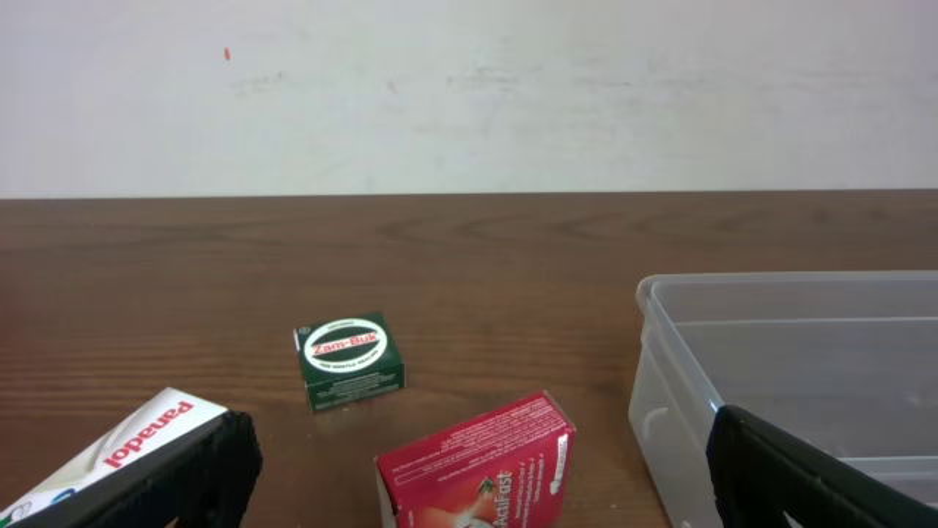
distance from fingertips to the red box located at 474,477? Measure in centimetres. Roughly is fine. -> 11 cm
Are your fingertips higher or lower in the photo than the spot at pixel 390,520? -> higher
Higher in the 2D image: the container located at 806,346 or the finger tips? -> the container located at 806,346
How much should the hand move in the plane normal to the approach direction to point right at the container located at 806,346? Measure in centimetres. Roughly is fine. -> 21 cm to the right, 11 cm down
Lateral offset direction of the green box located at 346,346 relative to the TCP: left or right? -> left
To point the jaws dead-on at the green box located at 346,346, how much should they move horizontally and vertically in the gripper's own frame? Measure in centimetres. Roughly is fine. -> 9 cm to the left, 12 cm down
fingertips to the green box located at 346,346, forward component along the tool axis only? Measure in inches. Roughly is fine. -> 8 in
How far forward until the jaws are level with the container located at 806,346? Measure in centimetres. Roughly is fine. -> 18 cm
